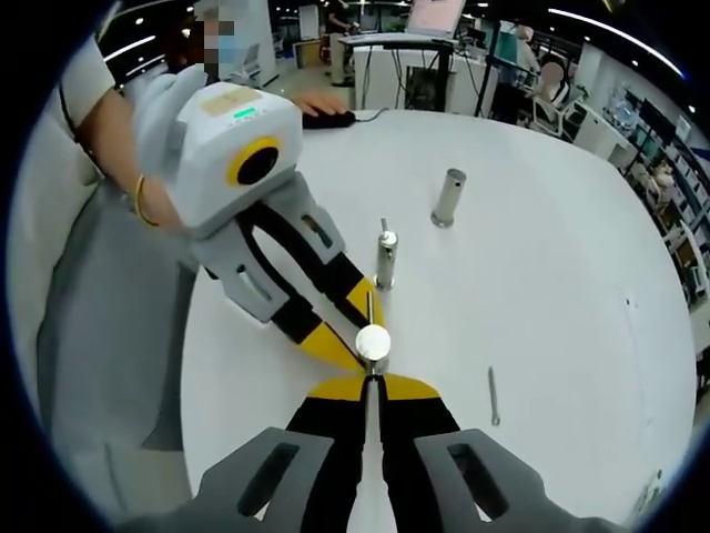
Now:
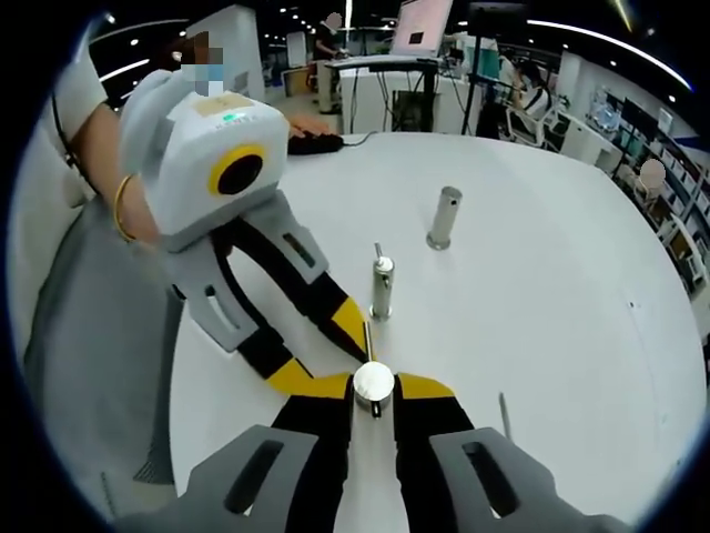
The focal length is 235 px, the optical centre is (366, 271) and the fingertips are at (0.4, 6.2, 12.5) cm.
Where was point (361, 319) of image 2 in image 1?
[366, 289]
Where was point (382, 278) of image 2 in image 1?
[386, 250]
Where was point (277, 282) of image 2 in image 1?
[296, 260]
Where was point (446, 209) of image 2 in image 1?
[451, 190]
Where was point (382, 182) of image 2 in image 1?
[391, 159]
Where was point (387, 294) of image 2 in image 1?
[390, 266]
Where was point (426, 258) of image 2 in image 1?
[430, 233]
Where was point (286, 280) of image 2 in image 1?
[304, 259]
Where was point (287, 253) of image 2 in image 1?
[305, 234]
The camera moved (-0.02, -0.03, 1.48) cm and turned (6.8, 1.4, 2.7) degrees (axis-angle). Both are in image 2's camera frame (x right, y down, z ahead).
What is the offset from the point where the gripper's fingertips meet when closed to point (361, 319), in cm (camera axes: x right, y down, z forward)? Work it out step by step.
Match in image 1: (366, 289)
Lens distortion: small
Corrected for the turn = (366, 289) rotated by (-6.8, -1.4, -2.7) degrees = (362, 318)
Disparity in x = 362 - 361 = 1 px, too small to triangulate
Estimated depth ~ 14.6 cm
Right of the camera = (x - centre x) * depth / focal length = (361 - 366) * 14.6 / 235 = -0.3 cm
Down from the camera = (y - centre y) * depth / focal length = (319 - 271) * 14.6 / 235 = 3.0 cm
Offset = (right, down, depth) - fingertips = (-0.3, 3.0, 14.6) - (0.4, 6.2, 12.5) = (-0.7, -3.2, 2.1) cm
Would closing now pinch that exact spot? no
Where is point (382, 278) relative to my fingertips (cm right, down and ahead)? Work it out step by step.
Match in image 1: (386, 250)
Lens distortion: small
Corrected for the turn = (386, 250) rotated by (-6.8, -1.4, -2.7) degrees = (380, 277)
Disparity in x = 380 - 382 = -2 px, too small to triangulate
Estimated depth ~ 14.3 cm
Right of the camera = (x - centre x) * depth / focal length = (382 - 366) * 14.3 / 235 = 1.0 cm
Down from the camera = (y - centre y) * depth / focal length = (278 - 271) * 14.3 / 235 = 0.4 cm
Offset = (right, down, depth) - fingertips = (1.0, 0.4, 14.3) - (0.4, 6.2, 12.5) = (0.6, -5.8, 1.8) cm
Would closing now pinch that exact spot? no
